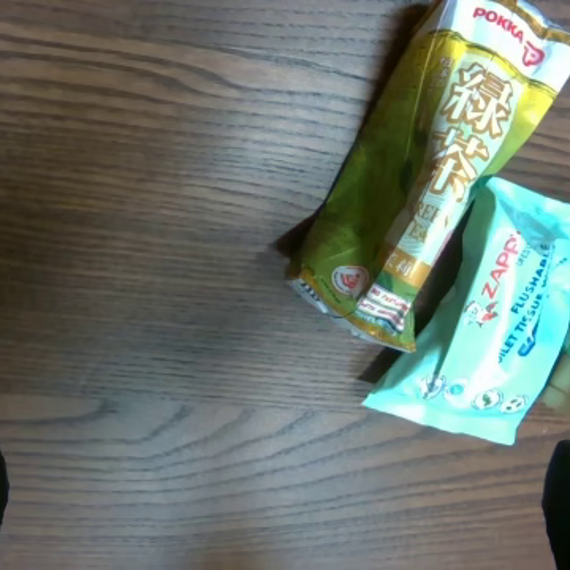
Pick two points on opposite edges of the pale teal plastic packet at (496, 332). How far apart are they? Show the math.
Real size ≈ 11.5 cm
Edges: (446, 429), (564, 203)
Apparent size = √((564 - 446)² + (429 - 203)²) = 255 px
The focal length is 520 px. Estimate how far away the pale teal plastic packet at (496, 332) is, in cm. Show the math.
Depth = focal length · real size / apparent size = 520 · 11.5 / 255 = 23.5 cm
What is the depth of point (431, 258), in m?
0.17
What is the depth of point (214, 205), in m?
0.23
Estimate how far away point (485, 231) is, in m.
0.21
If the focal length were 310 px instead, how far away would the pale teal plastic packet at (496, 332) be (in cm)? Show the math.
Depth = focal length · real size / apparent size = 310 · 11.5 / 255 = 14.0 cm
